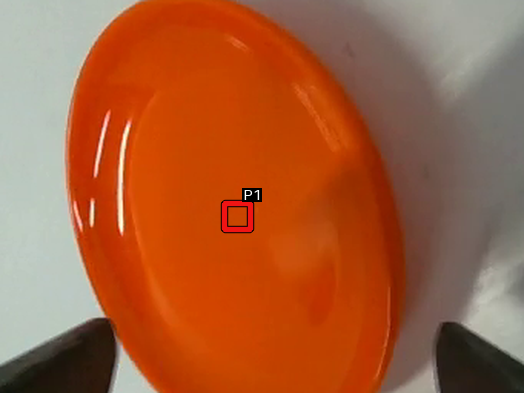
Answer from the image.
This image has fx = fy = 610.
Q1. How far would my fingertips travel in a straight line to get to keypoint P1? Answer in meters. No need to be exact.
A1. About 0.07 m

